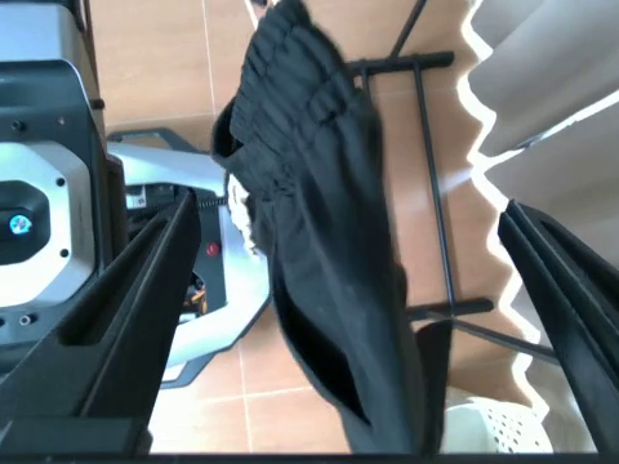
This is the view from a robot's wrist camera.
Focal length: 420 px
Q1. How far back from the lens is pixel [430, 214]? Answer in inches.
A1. That's 49.4 inches.

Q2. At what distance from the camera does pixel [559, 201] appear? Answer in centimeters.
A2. It's about 99.0 centimeters away.

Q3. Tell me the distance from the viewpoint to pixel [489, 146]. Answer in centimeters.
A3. Pixel [489, 146] sits about 120.4 centimeters away.

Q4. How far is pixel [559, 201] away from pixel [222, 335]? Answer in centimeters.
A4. Around 87.2 centimeters, point to point.

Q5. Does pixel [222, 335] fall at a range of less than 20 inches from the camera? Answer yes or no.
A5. no

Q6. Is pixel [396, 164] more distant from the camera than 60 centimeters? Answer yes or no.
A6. yes

